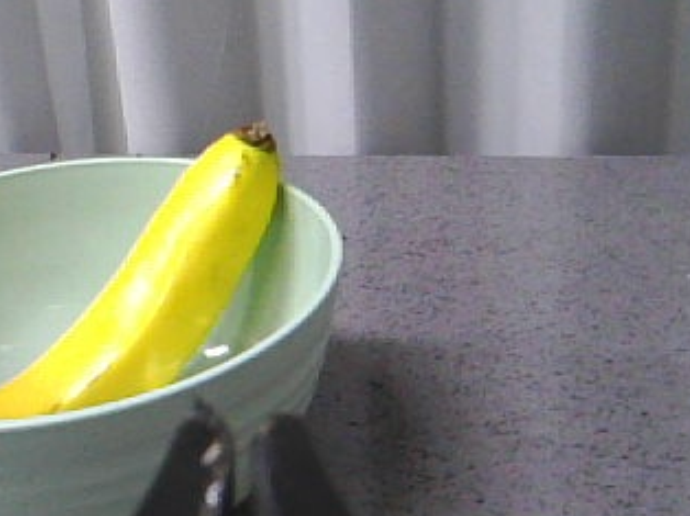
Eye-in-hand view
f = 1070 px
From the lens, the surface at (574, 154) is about 28 inches away.
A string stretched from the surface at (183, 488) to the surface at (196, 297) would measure 12 inches.
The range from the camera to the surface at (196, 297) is 16 inches.
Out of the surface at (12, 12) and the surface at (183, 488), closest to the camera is the surface at (183, 488).
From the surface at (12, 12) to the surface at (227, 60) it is 6 inches.
